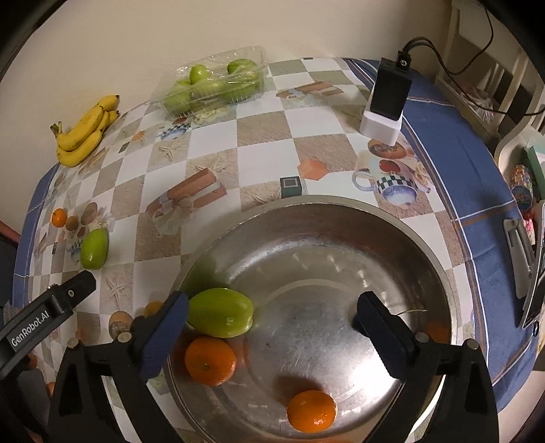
[request] What's the z-distance of point (266, 91) from the camera?
[reply] 274 mm
[request] What's the z-distance of the green fruit at (220, 317) from the camera?
[reply] 137 mm
[request] Between point (391, 333) and point (228, 361), how much farther out is the latter?
[reply] 61 mm
[request] What's the z-distance of the steel bowl at (341, 218) from the camera?
[reply] 162 mm
